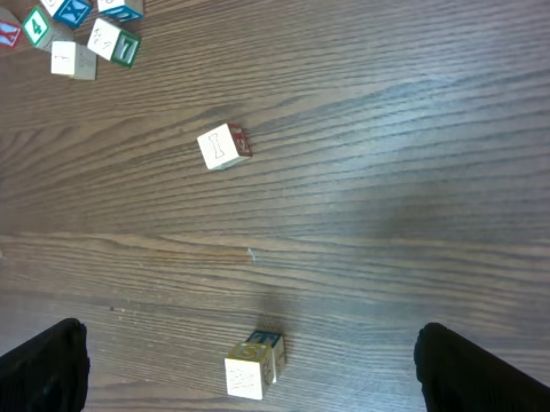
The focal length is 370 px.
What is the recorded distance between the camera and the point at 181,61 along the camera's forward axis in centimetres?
34.1

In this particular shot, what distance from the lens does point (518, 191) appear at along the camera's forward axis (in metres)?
0.27

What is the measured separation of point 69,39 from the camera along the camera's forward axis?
14.70 inches

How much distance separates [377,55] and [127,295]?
1.098 ft

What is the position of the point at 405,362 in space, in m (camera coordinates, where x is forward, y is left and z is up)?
(0.304, -0.105, -0.127)

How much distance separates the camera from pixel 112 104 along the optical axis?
1.221 ft

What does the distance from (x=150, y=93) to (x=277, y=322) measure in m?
0.25

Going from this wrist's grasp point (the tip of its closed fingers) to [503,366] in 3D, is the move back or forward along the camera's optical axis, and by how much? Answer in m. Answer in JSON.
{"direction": "back", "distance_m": 0.025}

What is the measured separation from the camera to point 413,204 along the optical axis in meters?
0.29

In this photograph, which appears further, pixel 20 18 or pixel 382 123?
pixel 20 18

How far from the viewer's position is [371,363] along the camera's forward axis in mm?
313

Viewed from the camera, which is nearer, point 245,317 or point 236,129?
point 236,129

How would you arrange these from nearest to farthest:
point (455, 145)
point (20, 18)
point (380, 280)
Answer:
1. point (455, 145)
2. point (380, 280)
3. point (20, 18)

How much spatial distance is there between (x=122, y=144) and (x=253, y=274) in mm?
188

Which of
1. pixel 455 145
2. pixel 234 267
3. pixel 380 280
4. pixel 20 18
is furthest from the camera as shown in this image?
pixel 20 18

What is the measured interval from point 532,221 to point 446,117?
9.4 centimetres

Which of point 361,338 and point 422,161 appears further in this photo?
point 361,338

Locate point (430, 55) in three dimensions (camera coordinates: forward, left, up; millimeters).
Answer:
(274, -113, 110)

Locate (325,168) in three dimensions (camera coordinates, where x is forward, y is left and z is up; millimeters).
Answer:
(308, -42, 31)

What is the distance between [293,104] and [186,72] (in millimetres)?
110

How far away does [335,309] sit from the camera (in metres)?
0.32

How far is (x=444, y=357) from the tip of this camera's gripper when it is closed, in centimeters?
4.3

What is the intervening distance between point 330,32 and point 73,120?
282 mm

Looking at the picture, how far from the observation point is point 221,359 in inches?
14.25

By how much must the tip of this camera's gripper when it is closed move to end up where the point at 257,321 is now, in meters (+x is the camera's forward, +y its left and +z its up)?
(0.250, 0.013, -0.072)

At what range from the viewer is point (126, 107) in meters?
0.37

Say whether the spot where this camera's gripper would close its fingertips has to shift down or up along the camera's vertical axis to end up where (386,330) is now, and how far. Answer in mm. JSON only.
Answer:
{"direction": "down", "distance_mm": 67}
